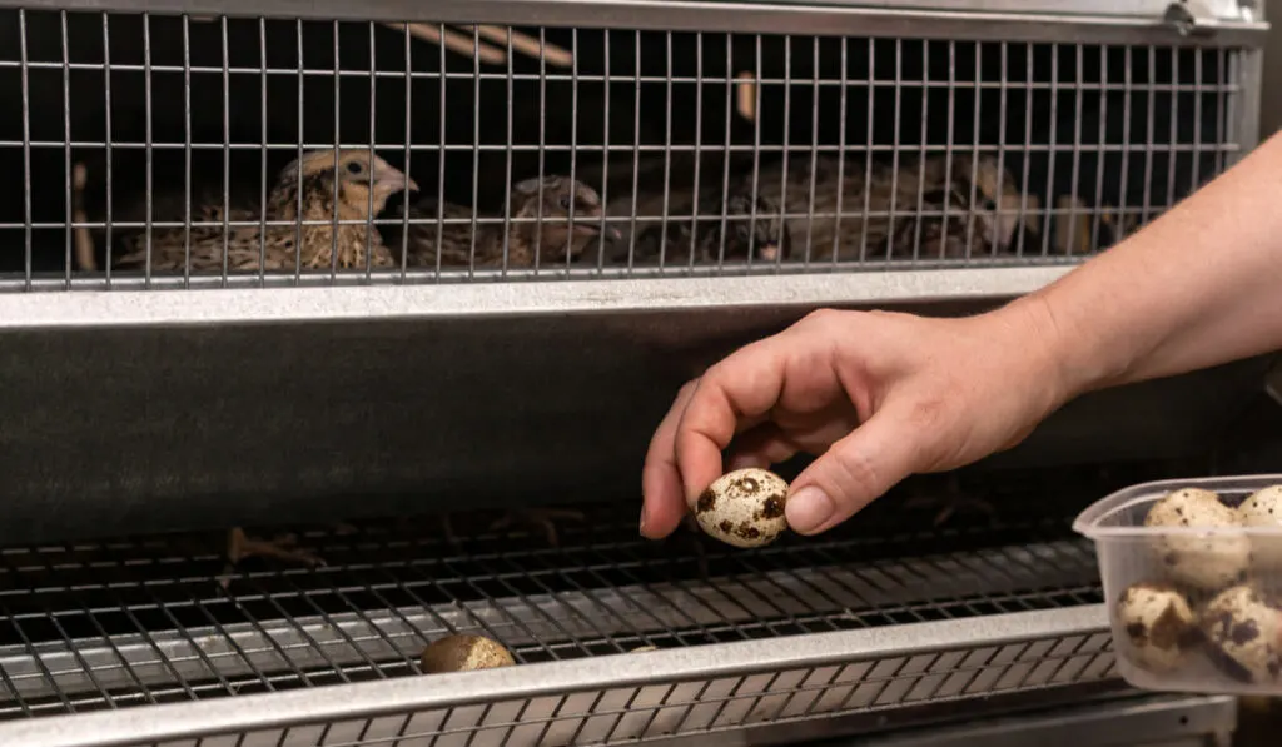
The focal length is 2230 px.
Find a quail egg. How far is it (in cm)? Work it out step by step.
Location: (744, 508)
Endpoints: (695, 518), (786, 498)
Size in pixels = sqrt((786 - 695)^2 + (518 - 498)^2) = 93 px
True size: about 3.2 cm
Distance = focal length * true size / size in pixels = 2230 * 3.2 / 93 = 76.7 cm
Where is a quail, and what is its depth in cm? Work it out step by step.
Location: (292, 208)
Endpoints: (118, 264), (416, 188)
Size in pixels = sqrt((416 - 118)^2 + (264 - 188)^2) = 308 px
True size: about 12.4 cm
Distance = focal length * true size / size in pixels = 2230 * 12.4 / 308 = 89.8 cm
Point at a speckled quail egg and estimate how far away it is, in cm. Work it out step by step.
Location: (1198, 546)
Endpoints: (1166, 496), (1235, 582)
Size in pixels = sqrt((1235 - 1166)^2 + (582 - 496)^2) = 110 px
True size: about 3.2 cm
Distance = focal length * true size / size in pixels = 2230 * 3.2 / 110 = 64.9 cm
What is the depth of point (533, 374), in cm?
78.7
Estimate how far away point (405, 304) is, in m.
0.750
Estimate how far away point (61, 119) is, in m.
0.913
